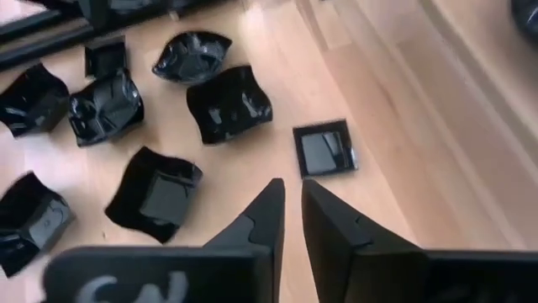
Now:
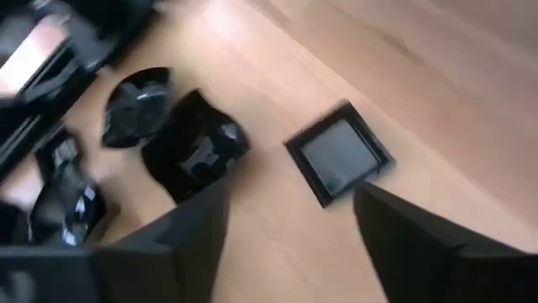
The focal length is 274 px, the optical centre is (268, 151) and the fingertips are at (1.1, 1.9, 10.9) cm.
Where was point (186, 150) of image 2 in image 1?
[220, 103]
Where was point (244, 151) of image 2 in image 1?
[265, 120]
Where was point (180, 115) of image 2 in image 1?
[226, 77]
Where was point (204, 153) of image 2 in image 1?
[232, 110]
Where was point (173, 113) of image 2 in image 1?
[223, 73]
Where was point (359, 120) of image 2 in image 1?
[347, 136]
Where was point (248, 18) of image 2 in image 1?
[300, 34]
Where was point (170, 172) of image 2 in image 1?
[202, 112]
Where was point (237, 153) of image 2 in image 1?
[262, 120]
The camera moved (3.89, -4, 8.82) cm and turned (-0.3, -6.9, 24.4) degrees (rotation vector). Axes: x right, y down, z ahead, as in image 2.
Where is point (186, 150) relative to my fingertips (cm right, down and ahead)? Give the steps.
In image 1: (220, 103)
Lens distortion: small
Without the rotation = (220, 103) rotated by (0.3, 6.9, -24.4) degrees = (237, 119)
Shift in x = 237 − 186 = 51 px
Pixels from centre = 237 − 268 = -31 px
Depth = (focal length × move right − pixels from centre × move ahead) / shift = (274 × 3.89 − (-31) × 8.82) / 51 = (1065.86 − (-273.42)) / 51 = 1339.28 / 51 = 26.3 cm
Right of the camera = (x − centre x) × depth / focal length = (186 − 268) × 26.3 / 274 = -7.9 cm
Down from the camera = (y − centre y) × depth / focal length = (150 − 151) × 26.3 / 274 = -0.1 cm
From the fingertips = (right, down, depth) − fingertips = (-7.9, -0.1, 26.3) − (1.1, 1.9, 10.9) = (-9.0, -2.0, 15.4) cm
Between the fingers? no
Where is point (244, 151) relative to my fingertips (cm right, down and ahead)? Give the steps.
In image 1: (265, 120)
Lens distortion: small
Without the rotation = (265, 120) rotated by (0.3, 6.9, -24.4) degrees = (284, 116)
Shift in x = 284 − 244 = 40 px
Pixels from centre = 284 − 268 = 16 px
Depth = (focal length × move right − pixels from centre × move ahead) / shift = (274 × 3.89 − 16 × 8.82) / 40 = (1065.86 − 141.12) / 40 = 924.74 / 40 = 23.1 cm
Right of the camera = (x − centre x) × depth / focal length = (244 − 268) × 23.1 / 274 = -2.0 cm
Down from the camera = (y − centre y) × depth / focal length = (151 − 151) × 23.1 / 274 = 0.0 cm
From the fingertips = (right, down, depth) − fingertips = (-2.0, 0.0, 23.1) − (1.1, 1.9, 10.9) = (-3.1, -1.9, 12.2) cm
Between the fingers? no
